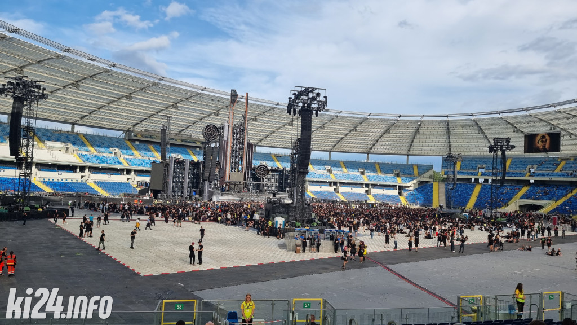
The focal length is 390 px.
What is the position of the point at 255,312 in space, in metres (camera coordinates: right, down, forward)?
(-0.74, 3.38, 8.92)

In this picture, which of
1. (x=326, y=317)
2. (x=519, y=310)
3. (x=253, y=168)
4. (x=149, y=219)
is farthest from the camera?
(x=253, y=168)

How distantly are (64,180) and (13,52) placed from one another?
68.3 ft

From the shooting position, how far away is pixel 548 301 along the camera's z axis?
10.8 m

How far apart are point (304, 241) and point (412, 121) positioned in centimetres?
5473

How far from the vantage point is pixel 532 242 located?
31.5 m

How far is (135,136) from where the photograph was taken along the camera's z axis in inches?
2933

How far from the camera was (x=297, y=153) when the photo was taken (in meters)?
42.1

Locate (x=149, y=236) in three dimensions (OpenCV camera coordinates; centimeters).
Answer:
(-902, 476, 2555)

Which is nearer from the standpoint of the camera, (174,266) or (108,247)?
(174,266)

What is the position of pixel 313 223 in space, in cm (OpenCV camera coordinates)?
(198, 483, 3117)

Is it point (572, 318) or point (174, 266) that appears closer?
point (572, 318)

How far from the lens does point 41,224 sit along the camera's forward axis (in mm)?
27969

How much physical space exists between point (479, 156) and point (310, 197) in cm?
3562

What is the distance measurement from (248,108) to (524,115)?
42378 mm

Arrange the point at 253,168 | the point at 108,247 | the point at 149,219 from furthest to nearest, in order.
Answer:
the point at 253,168 → the point at 149,219 → the point at 108,247

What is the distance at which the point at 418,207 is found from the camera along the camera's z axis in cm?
6788

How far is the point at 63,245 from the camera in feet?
66.6

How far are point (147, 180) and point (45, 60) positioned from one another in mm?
27523

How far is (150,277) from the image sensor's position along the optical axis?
48.9ft

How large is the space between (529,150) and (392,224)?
29.2 meters

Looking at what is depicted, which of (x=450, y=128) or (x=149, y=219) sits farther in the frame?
(x=450, y=128)

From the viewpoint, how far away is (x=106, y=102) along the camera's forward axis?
190ft
